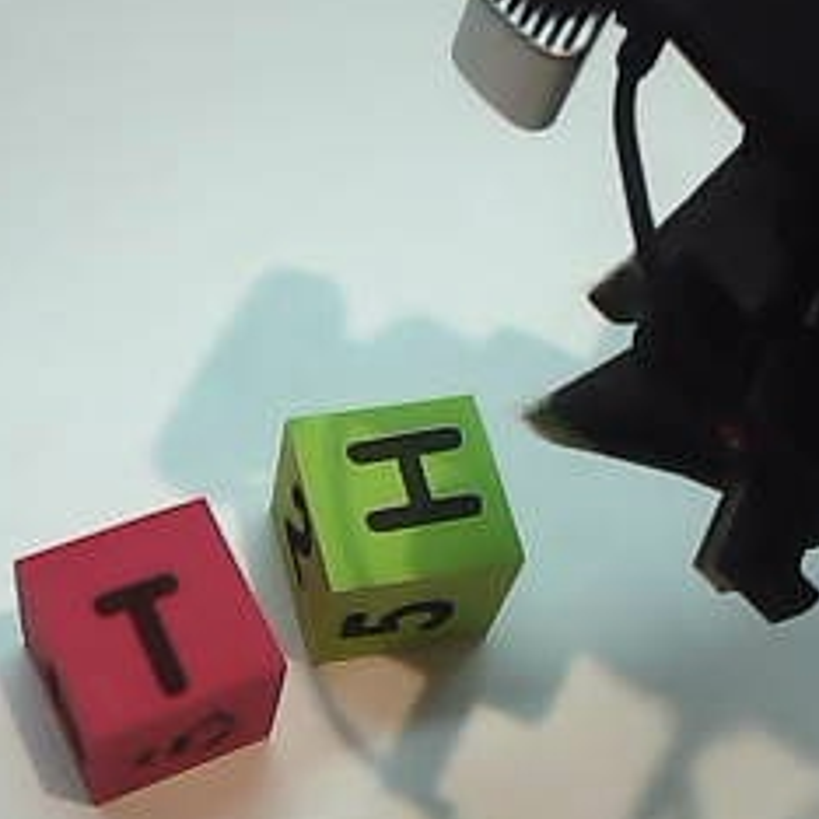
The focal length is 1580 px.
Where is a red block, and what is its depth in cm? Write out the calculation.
Position in the image: (155, 652)
Edges: (105, 528), (199, 762)
Size in the image = √((199 - 105)² + (762 - 528)²) = 252 px
True size ≈ 6.4 cm
Depth = focal length × true size / size in the image = 1580 × 6.4 / 252 = 40.1 cm
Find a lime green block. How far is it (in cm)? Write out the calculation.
Position in the image: (390, 505)
Edges: (380, 406), (414, 645)
Size in the image = √((414 - 380)² + (645 - 406)²) = 241 px
True size ≈ 6.5 cm
Depth = focal length × true size / size in the image = 1580 × 6.5 / 241 = 42.6 cm
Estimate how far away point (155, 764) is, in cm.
39.9
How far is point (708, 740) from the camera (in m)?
0.442
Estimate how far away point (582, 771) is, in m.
0.433
